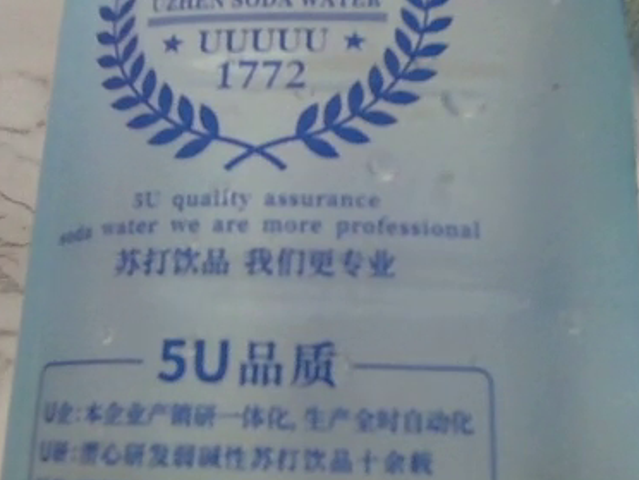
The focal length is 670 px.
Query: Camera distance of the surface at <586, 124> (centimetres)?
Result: roughly 5.9 centimetres
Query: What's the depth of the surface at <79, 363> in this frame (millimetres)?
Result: roughly 52 millimetres
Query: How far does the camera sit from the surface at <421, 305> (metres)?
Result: roughly 0.053 metres
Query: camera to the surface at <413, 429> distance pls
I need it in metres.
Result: roughly 0.050 metres
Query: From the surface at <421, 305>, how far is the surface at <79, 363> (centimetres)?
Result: roughly 2.7 centimetres
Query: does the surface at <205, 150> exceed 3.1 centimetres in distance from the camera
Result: yes
